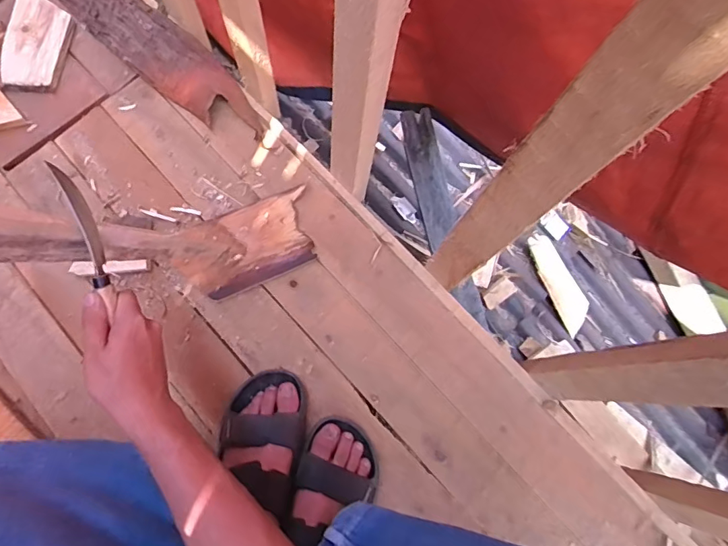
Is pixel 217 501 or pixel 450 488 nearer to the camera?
pixel 217 501

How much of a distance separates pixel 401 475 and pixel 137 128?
2.098ft

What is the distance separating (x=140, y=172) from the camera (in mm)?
707

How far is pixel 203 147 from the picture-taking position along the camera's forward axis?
0.72m

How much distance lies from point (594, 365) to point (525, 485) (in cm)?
22.3

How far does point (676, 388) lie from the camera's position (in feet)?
1.43

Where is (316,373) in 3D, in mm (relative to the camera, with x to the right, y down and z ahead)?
(-67, 139, 670)

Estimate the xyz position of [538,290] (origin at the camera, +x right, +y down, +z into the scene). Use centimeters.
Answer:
(46.6, 4.5, 131.6)

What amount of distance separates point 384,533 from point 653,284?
1.33 meters

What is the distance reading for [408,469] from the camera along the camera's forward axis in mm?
650

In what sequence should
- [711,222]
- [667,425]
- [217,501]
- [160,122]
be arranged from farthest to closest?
[667,425] → [160,122] → [711,222] → [217,501]

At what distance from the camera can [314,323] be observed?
0.68 meters

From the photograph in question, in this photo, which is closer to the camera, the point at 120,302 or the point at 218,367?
the point at 120,302

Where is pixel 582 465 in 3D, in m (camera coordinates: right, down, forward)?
(0.284, 0.250, 0.655)

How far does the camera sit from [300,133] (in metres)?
1.28

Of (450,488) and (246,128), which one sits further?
(246,128)

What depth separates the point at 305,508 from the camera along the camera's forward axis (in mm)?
569

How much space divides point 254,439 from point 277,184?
36.0cm

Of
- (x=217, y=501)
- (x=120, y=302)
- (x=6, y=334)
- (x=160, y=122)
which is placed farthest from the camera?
(x=160, y=122)

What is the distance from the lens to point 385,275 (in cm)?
69.5

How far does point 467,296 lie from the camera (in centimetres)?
120.3

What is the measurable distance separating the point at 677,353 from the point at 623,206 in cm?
26.0

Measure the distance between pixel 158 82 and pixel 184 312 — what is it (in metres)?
0.36
